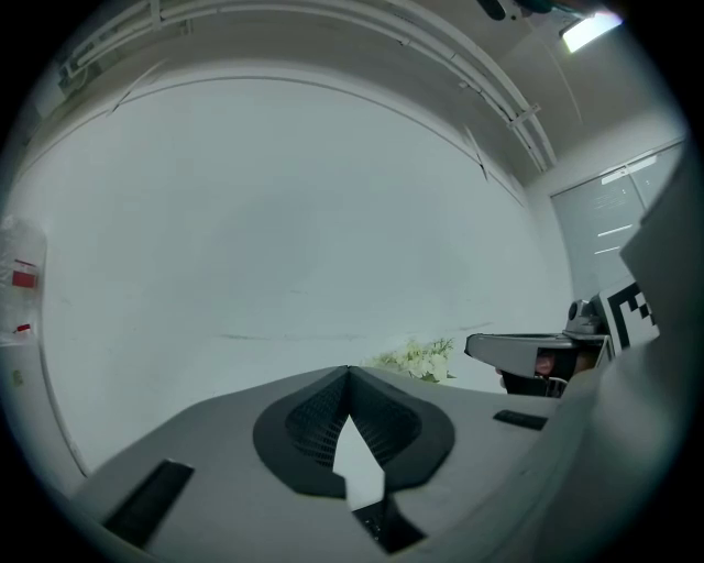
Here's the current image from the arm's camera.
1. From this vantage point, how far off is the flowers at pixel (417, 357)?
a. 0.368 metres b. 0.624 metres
a.
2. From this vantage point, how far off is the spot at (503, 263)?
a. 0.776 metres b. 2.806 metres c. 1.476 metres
a.
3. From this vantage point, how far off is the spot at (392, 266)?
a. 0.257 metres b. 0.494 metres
b.
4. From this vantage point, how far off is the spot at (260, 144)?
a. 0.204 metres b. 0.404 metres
b.
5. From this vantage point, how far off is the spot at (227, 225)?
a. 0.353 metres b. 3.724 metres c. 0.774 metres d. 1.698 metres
a.
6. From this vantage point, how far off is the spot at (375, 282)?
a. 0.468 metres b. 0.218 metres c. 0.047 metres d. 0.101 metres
a.
